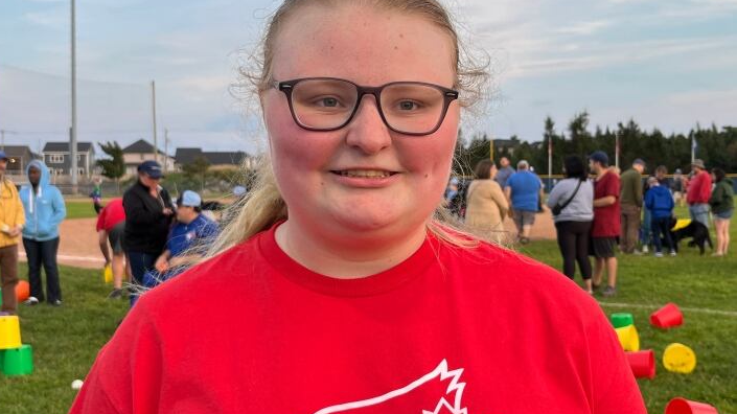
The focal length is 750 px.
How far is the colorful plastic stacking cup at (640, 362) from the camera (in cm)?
598.8
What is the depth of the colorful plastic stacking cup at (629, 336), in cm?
674.4
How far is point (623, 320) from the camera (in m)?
6.871
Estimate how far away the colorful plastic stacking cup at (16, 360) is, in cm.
655.1
